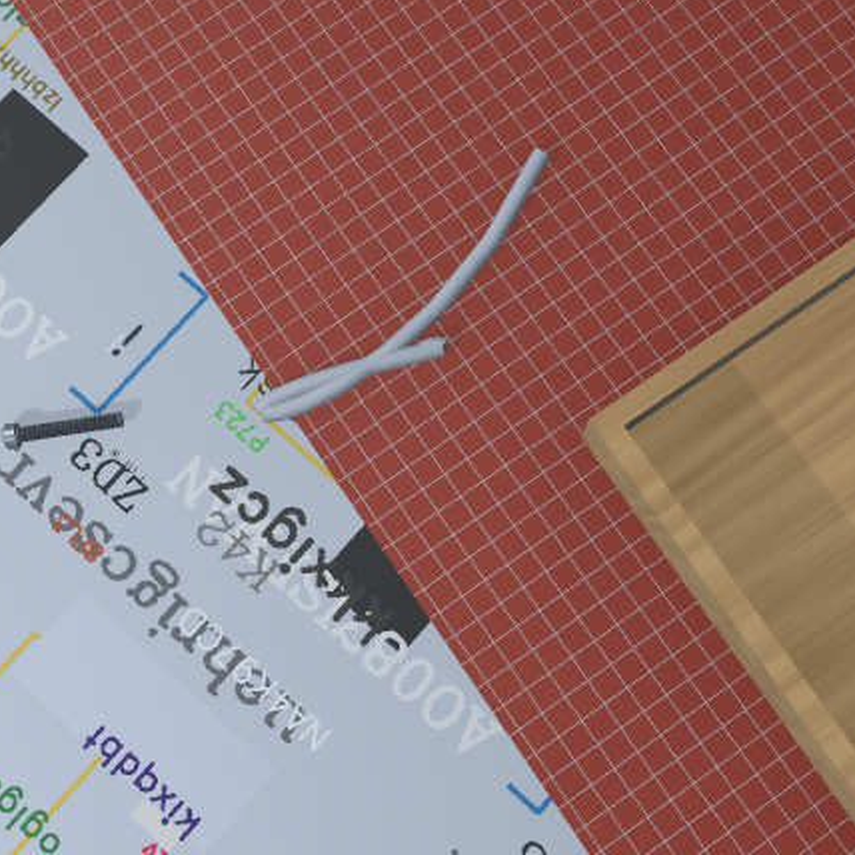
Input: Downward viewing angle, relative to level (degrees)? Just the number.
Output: 81
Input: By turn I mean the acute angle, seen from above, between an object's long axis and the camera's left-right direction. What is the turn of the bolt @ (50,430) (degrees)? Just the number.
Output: 8
